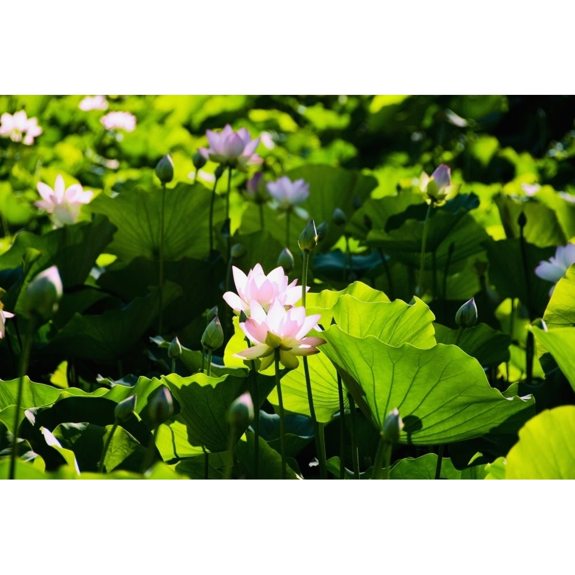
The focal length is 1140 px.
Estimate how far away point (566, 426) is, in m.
2.407
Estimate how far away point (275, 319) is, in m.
2.573
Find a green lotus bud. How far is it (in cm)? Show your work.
Position in the image: (44, 293)
Edge pixels: (37, 314), (53, 265)
Apparent size = sqrt((53 - 37)**2 + (314 - 265)**2) = 52 px
Physical size ~ 9.5 cm
Distance from the camera = focal length * physical size / apparent size = 1140 * 9.5 / 52 = 208.3 cm
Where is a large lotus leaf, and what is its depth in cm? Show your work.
Position in the image: (424, 389)
Edge pixels: (324, 351), (520, 424)
Apparent size = sqrt((520 - 324)**2 + (424 - 351)**2) = 209 px
Physical size ~ 50.2 cm
Distance from the camera = focal length * physical size / apparent size = 1140 * 50.2 / 209 = 273.8 cm
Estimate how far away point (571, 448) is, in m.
2.437
